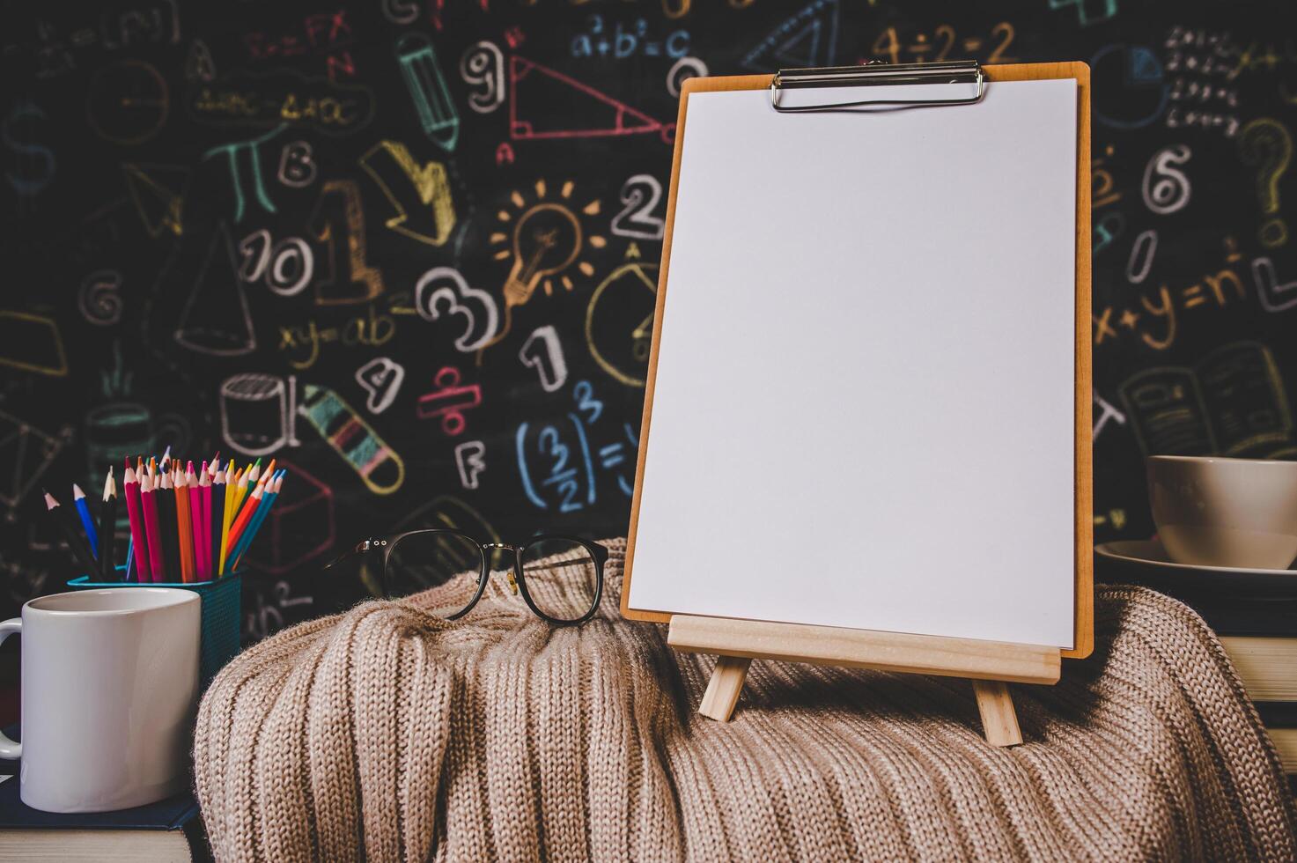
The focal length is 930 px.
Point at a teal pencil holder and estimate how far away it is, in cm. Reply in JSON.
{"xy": [210, 615], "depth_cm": 46.0}
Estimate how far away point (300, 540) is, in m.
0.715
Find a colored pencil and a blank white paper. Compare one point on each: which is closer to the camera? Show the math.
Colored pencil: pixel (205, 522), depth ≈ 47.8 cm
Blank white paper: pixel (871, 372), depth ≈ 43.1 cm
Compare the depths: 43.1 < 47.8
Closer: blank white paper
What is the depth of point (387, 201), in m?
0.713
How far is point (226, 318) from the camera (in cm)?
71.4
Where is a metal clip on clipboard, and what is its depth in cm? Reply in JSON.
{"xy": [880, 78], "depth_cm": 45.6}
